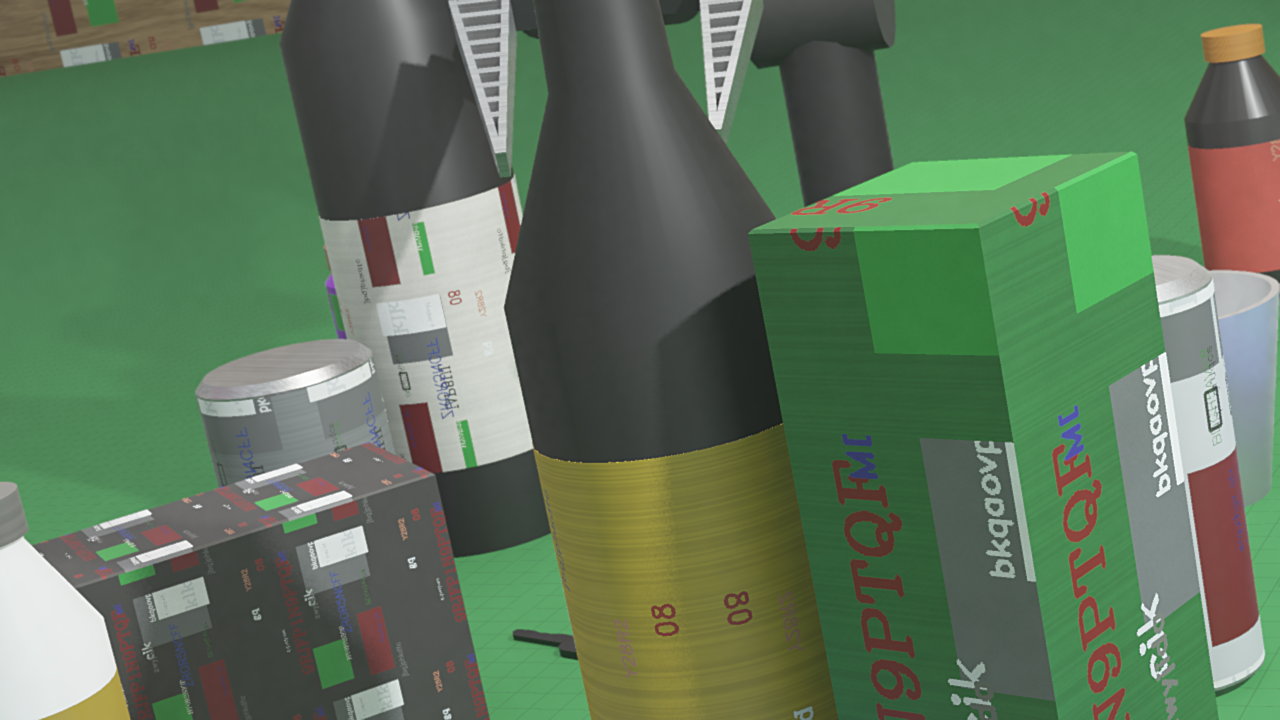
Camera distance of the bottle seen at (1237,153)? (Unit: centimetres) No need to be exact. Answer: 115
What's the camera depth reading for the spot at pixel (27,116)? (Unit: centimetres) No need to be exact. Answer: 385
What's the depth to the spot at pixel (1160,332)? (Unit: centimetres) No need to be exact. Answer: 53
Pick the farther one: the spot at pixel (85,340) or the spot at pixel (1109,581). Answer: spot at pixel (85,340)
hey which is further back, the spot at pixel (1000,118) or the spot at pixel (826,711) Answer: spot at pixel (1000,118)
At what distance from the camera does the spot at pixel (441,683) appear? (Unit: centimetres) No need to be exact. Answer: 78
